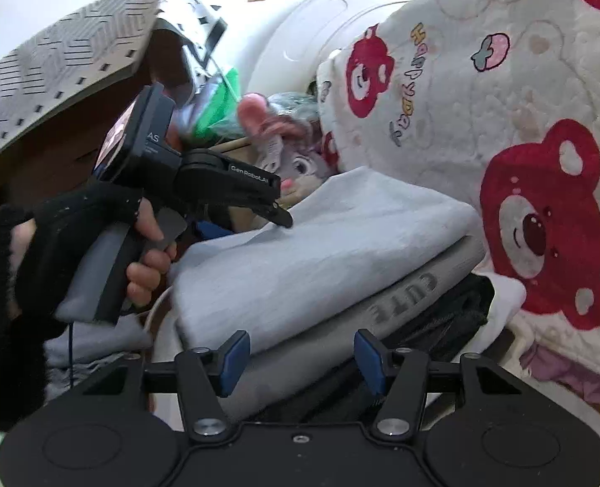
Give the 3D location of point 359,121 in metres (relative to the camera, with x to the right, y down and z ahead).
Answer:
(0.140, -0.291, 0.686)

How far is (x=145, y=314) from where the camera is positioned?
22.60 inches

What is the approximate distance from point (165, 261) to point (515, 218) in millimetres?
410

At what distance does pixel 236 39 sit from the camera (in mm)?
1034

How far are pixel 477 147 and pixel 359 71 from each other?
420 millimetres

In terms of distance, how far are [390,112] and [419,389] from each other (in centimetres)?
59.8

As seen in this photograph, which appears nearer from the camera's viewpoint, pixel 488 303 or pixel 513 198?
pixel 488 303

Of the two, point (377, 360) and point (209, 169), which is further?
point (209, 169)

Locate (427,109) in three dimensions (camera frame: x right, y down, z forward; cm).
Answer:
(21.2, -22.9, 45.3)

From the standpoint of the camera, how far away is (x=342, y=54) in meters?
0.758

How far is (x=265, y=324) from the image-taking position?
0.588 feet

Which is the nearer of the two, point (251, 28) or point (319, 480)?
point (319, 480)

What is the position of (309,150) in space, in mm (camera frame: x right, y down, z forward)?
(25, -241, 776)

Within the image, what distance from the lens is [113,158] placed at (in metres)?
0.192

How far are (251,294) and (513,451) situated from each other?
0.168 m

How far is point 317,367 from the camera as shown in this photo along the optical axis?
184mm

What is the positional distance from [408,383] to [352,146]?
705 millimetres

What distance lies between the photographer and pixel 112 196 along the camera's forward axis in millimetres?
185

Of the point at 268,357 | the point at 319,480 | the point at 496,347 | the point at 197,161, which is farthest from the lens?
the point at 496,347

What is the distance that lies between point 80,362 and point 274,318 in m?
0.466

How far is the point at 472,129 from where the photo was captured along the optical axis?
37.0 centimetres

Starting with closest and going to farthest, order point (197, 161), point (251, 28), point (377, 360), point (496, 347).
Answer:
point (377, 360) < point (197, 161) < point (496, 347) < point (251, 28)

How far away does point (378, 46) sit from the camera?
0.571m
